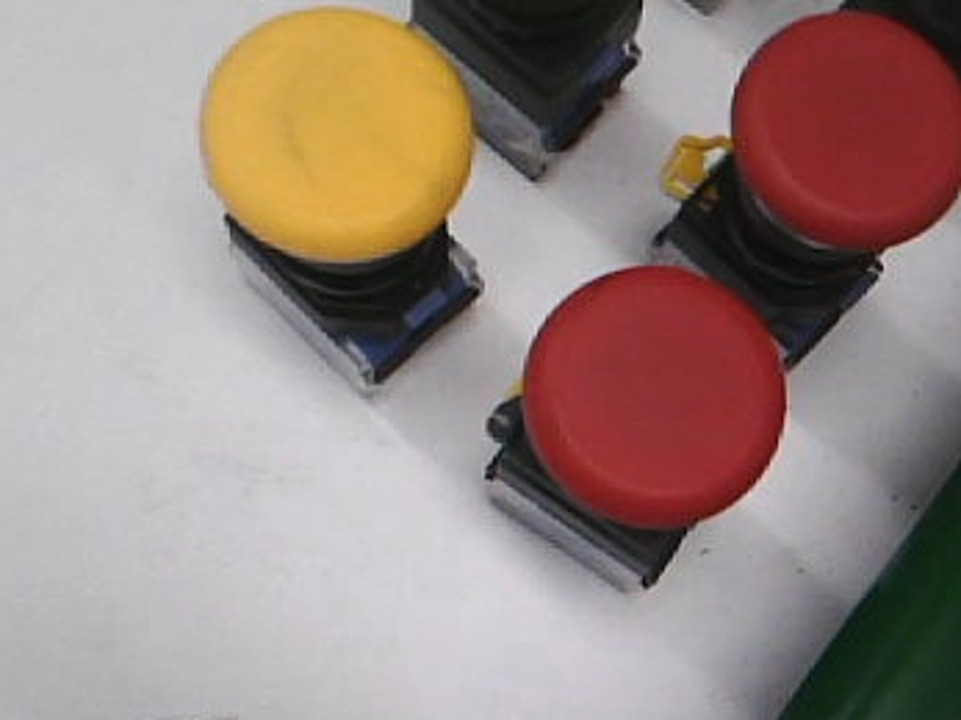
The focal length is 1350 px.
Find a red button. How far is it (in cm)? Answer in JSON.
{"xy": [654, 389], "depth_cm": 19.2}
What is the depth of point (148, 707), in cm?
24.3
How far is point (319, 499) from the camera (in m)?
0.256
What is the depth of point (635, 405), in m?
0.191
